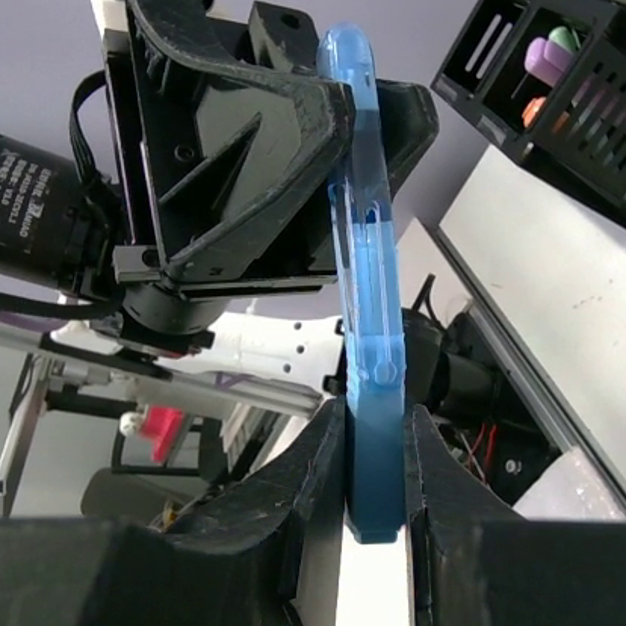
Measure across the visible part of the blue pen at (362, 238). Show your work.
Real span ≈ 11.8 cm
Opposite edges: (348, 24), (384, 541)
Span in the image = √((384 - 348)² + (541 - 24)²) = 518 px
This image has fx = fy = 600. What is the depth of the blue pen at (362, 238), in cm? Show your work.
Depth = focal length × real span / span in the image = 600 × 11.8 / 518 = 13.7 cm
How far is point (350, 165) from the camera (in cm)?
13.3
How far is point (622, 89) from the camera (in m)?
0.391
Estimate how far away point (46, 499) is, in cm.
260.6
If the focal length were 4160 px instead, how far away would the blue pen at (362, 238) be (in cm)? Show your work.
Depth = focal length × real span / span in the image = 4160 × 11.8 / 518 = 94.8 cm
